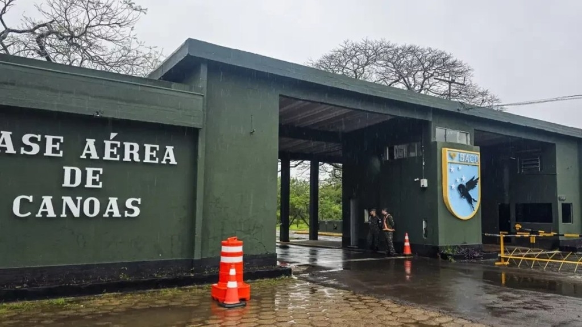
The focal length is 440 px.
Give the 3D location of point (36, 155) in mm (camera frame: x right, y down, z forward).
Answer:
(-4577, -148, 7914)

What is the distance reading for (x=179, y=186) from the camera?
934cm

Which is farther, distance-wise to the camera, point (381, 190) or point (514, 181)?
point (514, 181)

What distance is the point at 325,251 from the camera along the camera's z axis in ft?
55.4

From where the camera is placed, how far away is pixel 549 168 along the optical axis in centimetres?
1872

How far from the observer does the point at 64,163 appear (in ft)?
26.6

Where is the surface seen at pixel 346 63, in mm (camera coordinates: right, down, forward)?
(4271, -7687, 33969)

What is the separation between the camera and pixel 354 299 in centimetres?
786

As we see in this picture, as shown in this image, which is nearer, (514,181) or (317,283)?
(317,283)

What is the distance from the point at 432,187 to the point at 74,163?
1049 cm

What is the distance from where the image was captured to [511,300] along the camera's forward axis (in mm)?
7766

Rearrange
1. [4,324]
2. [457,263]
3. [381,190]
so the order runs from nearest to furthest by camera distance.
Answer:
[4,324] → [457,263] → [381,190]

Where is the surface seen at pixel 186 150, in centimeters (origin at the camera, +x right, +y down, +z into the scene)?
(-224, -29, 948)

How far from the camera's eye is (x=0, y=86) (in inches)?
297

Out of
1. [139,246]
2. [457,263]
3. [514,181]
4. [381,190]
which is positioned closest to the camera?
[139,246]

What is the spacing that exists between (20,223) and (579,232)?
20.3 m

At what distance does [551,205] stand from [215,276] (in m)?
15.6

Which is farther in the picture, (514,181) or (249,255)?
(514,181)

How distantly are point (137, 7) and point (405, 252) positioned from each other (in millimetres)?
13933

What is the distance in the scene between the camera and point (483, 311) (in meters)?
6.94

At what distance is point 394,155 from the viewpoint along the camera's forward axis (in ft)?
52.4

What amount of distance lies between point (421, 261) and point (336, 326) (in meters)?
7.93

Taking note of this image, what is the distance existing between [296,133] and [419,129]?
451 cm
